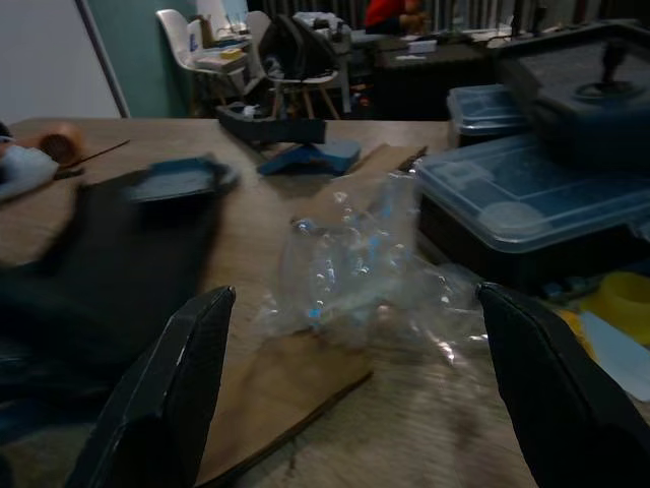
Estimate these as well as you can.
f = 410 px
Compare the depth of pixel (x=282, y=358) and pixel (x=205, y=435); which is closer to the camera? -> pixel (x=205, y=435)
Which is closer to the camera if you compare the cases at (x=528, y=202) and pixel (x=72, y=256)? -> cases at (x=528, y=202)
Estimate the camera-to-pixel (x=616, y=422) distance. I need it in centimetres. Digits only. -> 6
